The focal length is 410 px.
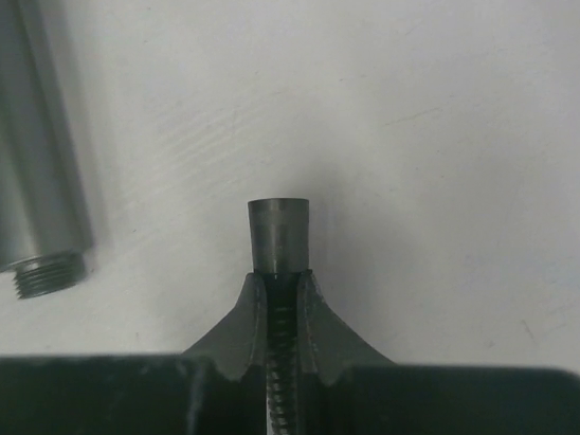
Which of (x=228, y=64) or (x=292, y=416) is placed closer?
(x=292, y=416)

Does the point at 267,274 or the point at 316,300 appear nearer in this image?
the point at 316,300

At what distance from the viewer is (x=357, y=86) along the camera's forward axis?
174 mm

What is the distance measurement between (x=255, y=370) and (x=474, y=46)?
0.549 feet

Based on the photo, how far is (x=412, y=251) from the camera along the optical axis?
162 mm

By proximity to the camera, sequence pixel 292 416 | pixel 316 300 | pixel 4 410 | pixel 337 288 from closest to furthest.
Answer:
pixel 4 410, pixel 316 300, pixel 292 416, pixel 337 288

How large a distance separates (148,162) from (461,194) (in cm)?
12.8

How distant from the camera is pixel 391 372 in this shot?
0.110 feet

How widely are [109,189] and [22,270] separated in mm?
44

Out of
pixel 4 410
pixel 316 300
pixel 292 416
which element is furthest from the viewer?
pixel 292 416

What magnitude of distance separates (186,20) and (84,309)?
0.128 m

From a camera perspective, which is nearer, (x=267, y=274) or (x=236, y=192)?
(x=267, y=274)

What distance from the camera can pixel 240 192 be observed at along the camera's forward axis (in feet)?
0.550

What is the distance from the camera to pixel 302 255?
14.5cm

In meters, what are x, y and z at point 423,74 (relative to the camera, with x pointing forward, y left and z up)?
(0.174, -0.056, 0.059)

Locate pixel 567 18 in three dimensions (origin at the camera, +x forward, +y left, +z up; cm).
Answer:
(17.7, -11.7, 8.4)

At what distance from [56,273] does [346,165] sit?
11.7cm

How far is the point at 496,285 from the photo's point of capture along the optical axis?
0.159 meters

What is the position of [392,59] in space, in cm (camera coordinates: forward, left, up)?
(17.5, -4.3, 6.6)

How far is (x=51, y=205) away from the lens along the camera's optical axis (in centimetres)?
15.0

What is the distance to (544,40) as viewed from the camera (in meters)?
0.175

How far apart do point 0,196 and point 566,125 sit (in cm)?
21.8

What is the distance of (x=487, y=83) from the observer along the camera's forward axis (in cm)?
17.3
